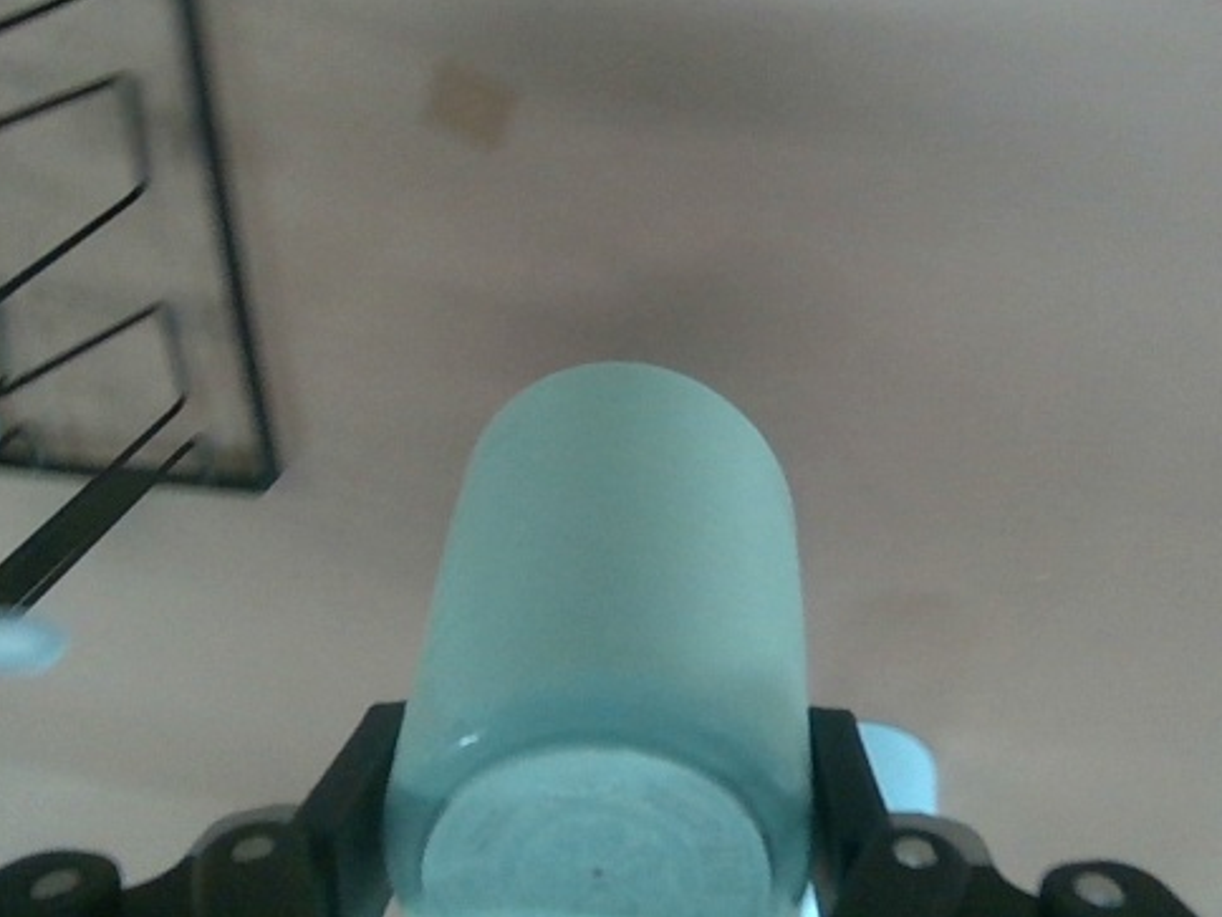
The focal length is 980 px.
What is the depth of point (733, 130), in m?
0.342
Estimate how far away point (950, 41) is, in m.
0.323
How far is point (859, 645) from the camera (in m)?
0.448
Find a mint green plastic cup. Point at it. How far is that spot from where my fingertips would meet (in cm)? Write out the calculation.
Where the fingertips would meet: at (618, 754), depth ~ 16.4 cm
Mint green plastic cup: at (602, 791), depth ~ 12.3 cm
Forward = object depth - fingertip depth = 12.3 - 16.4 = -4.1 cm
Right of the fingertips ~ 0.1 cm
Down from the fingertips ~ -1.0 cm
Distance = sqrt(forward**2 + right**2 + down**2) = sqrt((-4.1)**2 + 0.1**2 + (-1.0)**2) = 4.2 cm
